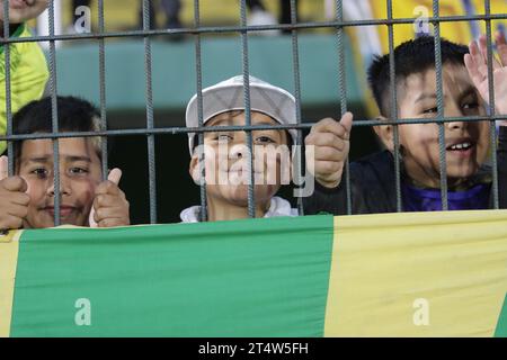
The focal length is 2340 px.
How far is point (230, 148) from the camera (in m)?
5.914
